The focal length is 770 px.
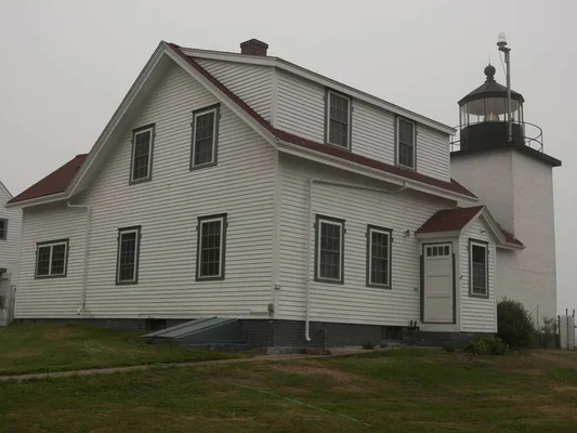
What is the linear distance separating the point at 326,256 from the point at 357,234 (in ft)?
4.73

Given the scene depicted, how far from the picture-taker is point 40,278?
26532mm

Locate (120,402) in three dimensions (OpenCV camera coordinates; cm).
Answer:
(-246, 272, 1123)

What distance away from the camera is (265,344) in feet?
59.7

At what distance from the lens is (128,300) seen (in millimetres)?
22499

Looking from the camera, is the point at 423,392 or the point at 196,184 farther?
the point at 196,184

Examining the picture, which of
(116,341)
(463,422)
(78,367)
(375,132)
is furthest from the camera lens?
(375,132)

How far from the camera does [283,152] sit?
18500 mm

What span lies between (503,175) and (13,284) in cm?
1980

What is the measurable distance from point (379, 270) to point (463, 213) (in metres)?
3.32

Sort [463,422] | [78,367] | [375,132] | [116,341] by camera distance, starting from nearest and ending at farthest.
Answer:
[463,422] → [78,367] → [116,341] → [375,132]

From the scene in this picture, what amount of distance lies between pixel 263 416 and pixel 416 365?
6987 millimetres

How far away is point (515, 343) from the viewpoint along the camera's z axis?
998 inches

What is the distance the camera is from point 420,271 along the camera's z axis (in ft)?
74.3

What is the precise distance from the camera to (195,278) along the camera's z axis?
20.3 metres

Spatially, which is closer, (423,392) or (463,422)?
(463,422)

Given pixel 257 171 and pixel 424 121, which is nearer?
pixel 257 171

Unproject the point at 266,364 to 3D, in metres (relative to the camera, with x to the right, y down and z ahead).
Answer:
(-0.43, 2.94, 15.27)

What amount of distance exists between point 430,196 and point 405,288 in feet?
10.4

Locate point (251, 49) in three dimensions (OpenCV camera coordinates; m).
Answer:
(-1.06, -4.84, 22.17)

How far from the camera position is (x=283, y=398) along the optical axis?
39.7 ft

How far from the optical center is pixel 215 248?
1988 centimetres

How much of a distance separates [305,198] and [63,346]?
685 centimetres
